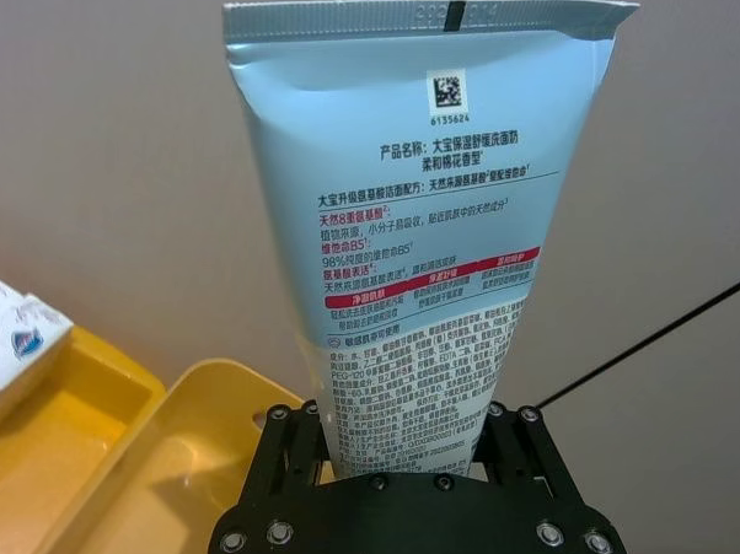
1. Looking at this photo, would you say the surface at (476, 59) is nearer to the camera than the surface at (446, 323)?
Yes.
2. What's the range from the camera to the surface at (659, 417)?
28 centimetres.
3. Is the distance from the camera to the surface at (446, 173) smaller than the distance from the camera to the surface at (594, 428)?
Yes.
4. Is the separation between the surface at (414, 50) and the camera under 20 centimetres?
Yes.
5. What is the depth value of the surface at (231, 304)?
32 centimetres.
